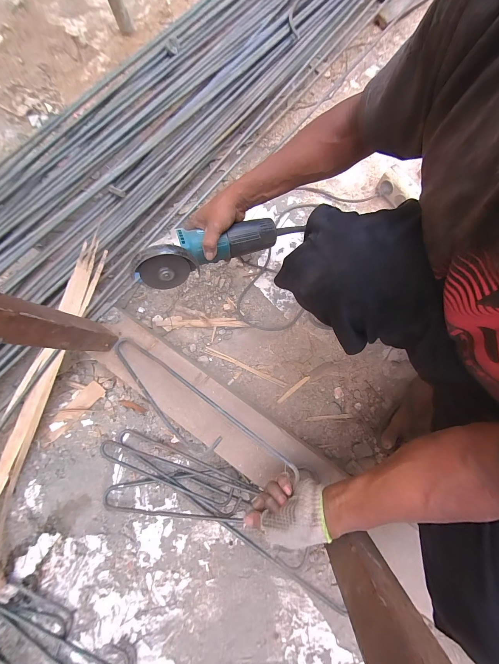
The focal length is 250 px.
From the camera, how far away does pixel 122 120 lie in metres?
0.631

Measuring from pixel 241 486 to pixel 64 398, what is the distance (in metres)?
0.453

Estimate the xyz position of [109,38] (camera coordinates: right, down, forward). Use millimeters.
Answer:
(-432, -914, 759)

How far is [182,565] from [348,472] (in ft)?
1.316

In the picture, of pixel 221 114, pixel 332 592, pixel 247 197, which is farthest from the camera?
pixel 221 114

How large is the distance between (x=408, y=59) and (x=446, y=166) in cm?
11.5

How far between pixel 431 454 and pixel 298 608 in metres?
0.499

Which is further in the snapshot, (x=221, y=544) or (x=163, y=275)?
(x=221, y=544)

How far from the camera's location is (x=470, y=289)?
22.2 cm

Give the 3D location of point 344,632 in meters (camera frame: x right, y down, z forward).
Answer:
(0.194, 0.603, 0.517)

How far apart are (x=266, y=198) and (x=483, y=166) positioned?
1.047 ft

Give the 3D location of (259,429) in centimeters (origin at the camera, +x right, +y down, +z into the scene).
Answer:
(2.2, 19.9, 52.4)

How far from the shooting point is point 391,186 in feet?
2.019

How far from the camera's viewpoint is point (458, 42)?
0.169 m

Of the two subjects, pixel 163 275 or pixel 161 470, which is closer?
pixel 163 275

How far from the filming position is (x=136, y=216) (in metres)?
0.590

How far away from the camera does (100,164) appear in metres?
0.615

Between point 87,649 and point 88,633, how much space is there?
0.085 ft

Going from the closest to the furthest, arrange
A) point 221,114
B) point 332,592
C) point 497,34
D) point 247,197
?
point 497,34
point 247,197
point 332,592
point 221,114

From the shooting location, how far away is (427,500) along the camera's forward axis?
11.38 inches

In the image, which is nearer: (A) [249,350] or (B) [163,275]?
(B) [163,275]

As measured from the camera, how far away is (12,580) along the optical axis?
0.545 m

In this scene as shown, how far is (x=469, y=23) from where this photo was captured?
160mm
